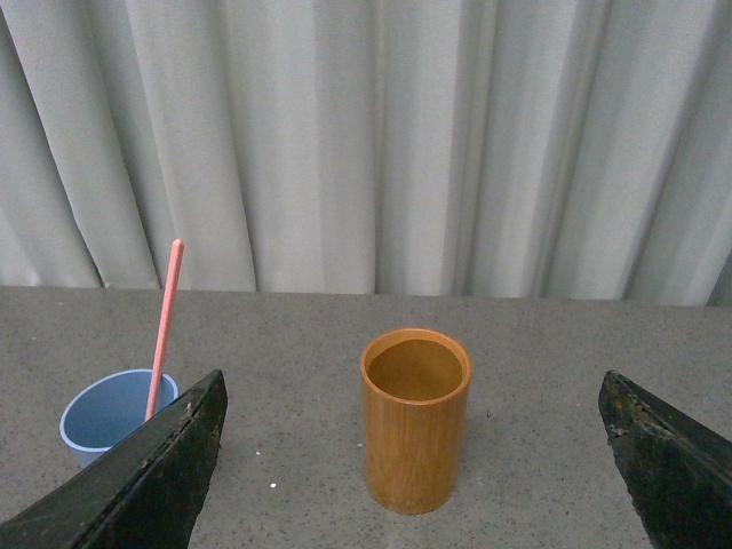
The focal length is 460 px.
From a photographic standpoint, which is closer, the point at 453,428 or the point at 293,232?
the point at 453,428

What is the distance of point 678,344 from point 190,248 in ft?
2.113

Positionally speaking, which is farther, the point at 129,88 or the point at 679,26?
the point at 129,88

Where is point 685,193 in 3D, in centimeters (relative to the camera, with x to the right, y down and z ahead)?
(42.3, -11.5, 59.8)

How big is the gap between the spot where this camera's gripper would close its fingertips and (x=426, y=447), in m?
0.250

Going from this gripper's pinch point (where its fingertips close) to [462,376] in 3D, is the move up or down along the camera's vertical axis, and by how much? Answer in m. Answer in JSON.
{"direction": "down", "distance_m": 0.049}

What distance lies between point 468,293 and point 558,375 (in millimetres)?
220

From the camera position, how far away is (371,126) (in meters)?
0.549

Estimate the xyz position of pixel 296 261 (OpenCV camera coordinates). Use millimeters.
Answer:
(-98, -26, 642)

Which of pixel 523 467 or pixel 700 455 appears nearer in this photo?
pixel 700 455

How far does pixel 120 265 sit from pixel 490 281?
535 millimetres

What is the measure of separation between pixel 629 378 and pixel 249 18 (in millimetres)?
581

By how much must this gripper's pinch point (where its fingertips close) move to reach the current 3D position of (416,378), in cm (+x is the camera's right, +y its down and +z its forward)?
(3.4, 5.9, 27.8)

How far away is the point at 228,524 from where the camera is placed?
0.362 meters

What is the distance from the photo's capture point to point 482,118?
0.563m

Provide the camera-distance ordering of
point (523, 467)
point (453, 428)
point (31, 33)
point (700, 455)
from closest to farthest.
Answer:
point (700, 455), point (453, 428), point (523, 467), point (31, 33)

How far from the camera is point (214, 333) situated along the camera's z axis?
57.6cm

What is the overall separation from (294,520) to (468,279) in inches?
17.17

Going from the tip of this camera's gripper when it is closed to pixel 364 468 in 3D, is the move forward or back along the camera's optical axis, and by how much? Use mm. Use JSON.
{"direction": "forward", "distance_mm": 285}

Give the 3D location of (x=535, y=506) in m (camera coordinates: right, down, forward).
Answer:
(0.141, 0.188, 0.376)

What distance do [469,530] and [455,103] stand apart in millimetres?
435

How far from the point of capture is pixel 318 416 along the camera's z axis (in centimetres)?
45.8

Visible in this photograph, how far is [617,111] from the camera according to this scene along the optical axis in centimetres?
55.2

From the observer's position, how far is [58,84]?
0.504m

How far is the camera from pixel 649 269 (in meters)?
0.663

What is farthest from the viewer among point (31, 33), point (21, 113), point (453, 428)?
point (21, 113)

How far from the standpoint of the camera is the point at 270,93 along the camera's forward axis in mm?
533
